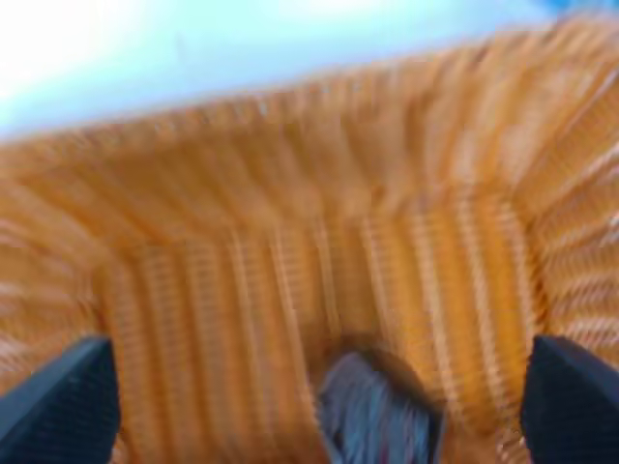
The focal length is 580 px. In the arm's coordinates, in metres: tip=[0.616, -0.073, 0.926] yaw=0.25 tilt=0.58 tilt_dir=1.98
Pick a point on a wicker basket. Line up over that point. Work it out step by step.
Wicker basket: at (309, 243)
Spot straight below the gripper: (351, 359)
Offset right in the image ≈ -0.020 m
Offset up in the image ≈ 0.057 m
Image right, in the arm's axes = (cos(yaw), sin(yaw)) = (cos(0.25), sin(0.25)) = (0.969, 0.247)
Image up, in the arm's axes = (-sin(yaw), cos(yaw)) = (-0.247, 0.969)
Move = offset right × image right + offset up × image up = -0.020 × (0.969, 0.247) + 0.057 × (-0.247, 0.969) = (-0.033, 0.050) m
Target = tip + move = (0.616, -0.073) + (-0.033, 0.050) = (0.583, -0.023) m
Distance to move = √((-0.033)² + 0.050²) = 0.060 m
Lined up to begin with (within 0.02 m)? 0.060 ≥ 0.02, so no
